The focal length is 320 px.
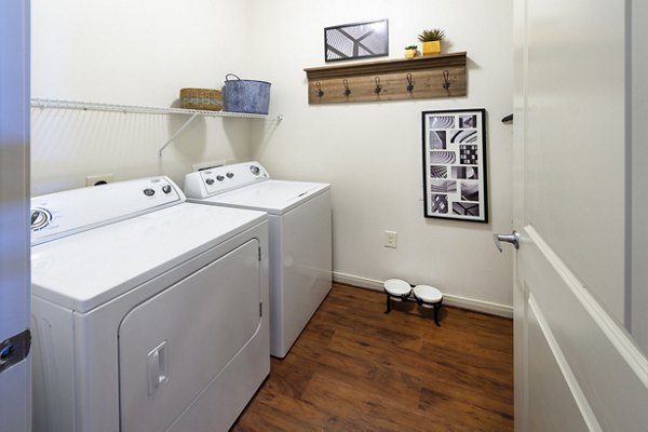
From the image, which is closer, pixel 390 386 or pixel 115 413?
pixel 115 413

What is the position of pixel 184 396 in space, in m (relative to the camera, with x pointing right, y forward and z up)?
(-0.46, 1.05, -0.59)

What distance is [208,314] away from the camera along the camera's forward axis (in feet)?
3.74

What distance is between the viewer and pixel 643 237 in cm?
36

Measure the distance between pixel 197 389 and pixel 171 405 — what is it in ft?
0.37

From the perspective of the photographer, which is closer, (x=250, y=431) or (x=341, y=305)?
(x=250, y=431)

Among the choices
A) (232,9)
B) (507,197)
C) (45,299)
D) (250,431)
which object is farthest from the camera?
(232,9)

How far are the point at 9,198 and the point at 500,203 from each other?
2.17 metres

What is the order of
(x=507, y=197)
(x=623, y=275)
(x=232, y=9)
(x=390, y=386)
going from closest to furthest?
(x=623, y=275) → (x=390, y=386) → (x=507, y=197) → (x=232, y=9)

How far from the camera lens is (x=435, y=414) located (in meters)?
1.39

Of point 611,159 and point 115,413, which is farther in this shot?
point 115,413

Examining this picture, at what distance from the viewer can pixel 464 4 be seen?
1.92 meters

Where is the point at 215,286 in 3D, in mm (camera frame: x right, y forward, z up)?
(-392, 1166, -255)

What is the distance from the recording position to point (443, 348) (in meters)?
1.81

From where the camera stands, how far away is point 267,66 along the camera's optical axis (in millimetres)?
2531

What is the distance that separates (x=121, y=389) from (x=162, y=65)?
168 cm

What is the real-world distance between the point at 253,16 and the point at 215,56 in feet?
1.92

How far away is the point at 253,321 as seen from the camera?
1425 mm

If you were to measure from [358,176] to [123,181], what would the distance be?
4.81 ft

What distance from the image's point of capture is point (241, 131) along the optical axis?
8.43 feet

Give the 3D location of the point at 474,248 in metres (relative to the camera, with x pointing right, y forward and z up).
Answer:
(0.98, 2.11, -0.21)

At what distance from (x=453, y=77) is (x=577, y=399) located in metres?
1.88

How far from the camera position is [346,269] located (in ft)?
8.30
